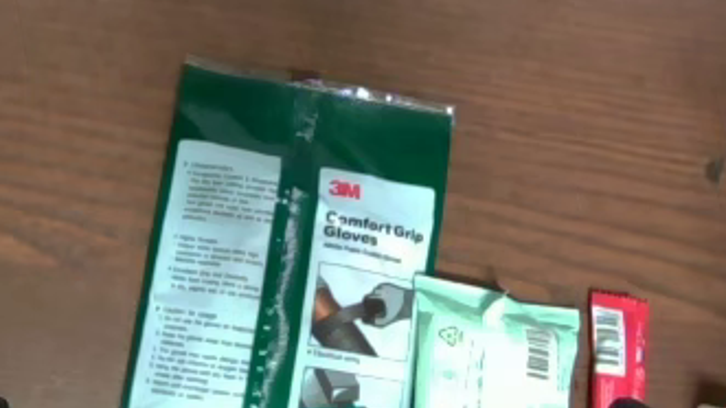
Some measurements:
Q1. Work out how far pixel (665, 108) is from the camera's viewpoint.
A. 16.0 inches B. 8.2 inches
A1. A. 16.0 inches

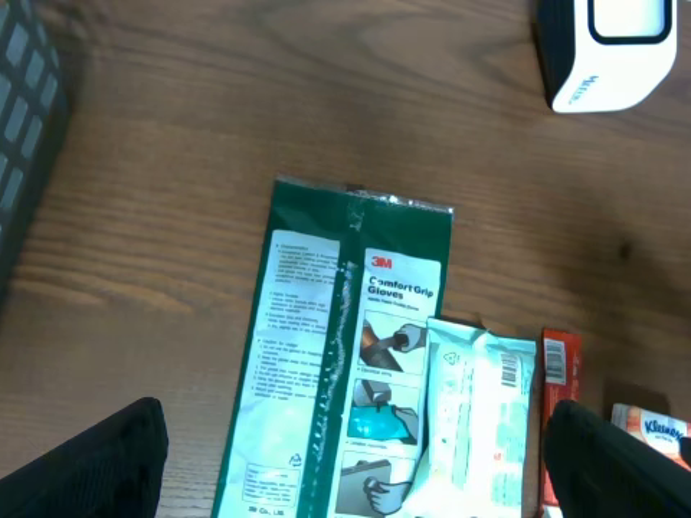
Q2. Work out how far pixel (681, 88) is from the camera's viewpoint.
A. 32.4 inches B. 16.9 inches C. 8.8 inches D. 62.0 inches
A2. B. 16.9 inches

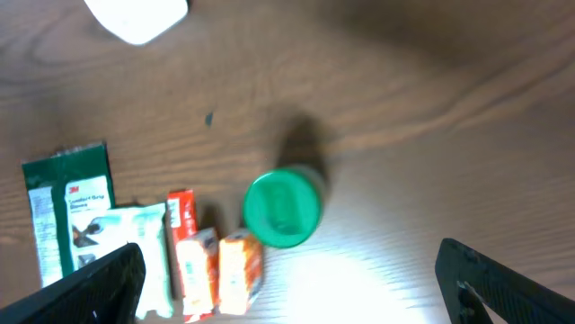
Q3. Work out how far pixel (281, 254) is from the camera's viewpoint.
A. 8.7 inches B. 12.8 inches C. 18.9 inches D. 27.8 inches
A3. B. 12.8 inches

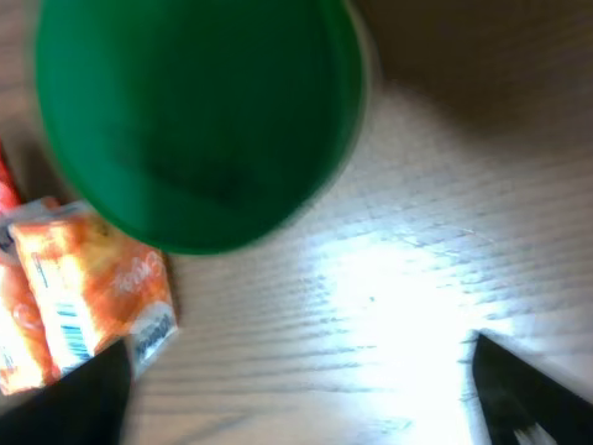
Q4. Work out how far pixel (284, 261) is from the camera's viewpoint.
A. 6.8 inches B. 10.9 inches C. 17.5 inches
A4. A. 6.8 inches

